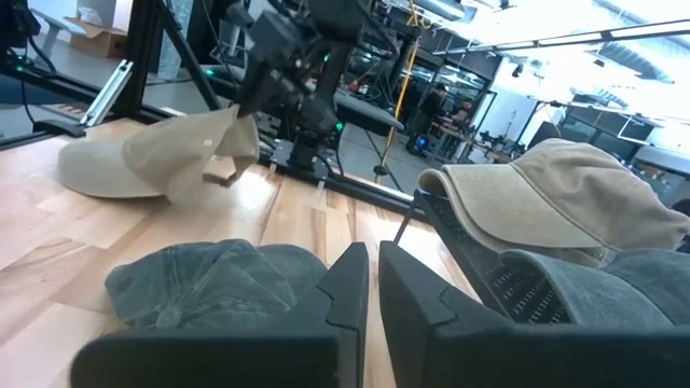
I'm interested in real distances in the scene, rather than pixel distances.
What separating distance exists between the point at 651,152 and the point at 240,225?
240.00 inches

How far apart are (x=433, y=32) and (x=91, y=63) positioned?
15.513ft

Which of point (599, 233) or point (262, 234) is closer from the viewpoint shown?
point (599, 233)

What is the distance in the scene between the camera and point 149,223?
0.409 m

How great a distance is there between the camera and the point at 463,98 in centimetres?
532.0

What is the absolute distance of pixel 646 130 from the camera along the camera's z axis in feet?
15.421

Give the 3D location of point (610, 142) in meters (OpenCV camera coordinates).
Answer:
(3.769, -0.757, 4.856)

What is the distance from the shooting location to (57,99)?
694 mm

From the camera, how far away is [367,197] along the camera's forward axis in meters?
0.786

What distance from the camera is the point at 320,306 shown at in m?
0.065

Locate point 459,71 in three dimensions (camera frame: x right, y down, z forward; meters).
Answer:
(1.787, -1.894, 5.277)

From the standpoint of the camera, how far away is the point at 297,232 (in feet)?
1.740

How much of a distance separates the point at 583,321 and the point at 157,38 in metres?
0.755

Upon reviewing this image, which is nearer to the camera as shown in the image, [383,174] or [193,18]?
[383,174]

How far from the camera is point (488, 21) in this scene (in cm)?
491.6

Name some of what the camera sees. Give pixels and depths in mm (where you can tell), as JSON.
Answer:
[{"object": "washed denim-like grey-green hat", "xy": [217, 282]}, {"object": "rack", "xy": [518, 285], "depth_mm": 281}]

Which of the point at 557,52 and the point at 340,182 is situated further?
the point at 557,52

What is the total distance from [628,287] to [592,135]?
583.0cm
